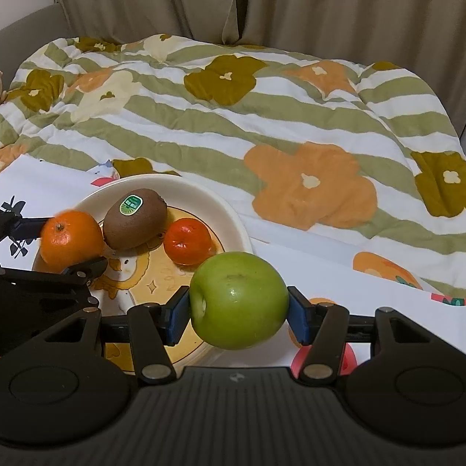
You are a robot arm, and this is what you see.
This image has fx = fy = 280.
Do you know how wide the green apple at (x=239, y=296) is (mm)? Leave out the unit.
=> 44
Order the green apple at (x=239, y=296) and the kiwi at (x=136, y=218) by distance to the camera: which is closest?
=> green apple
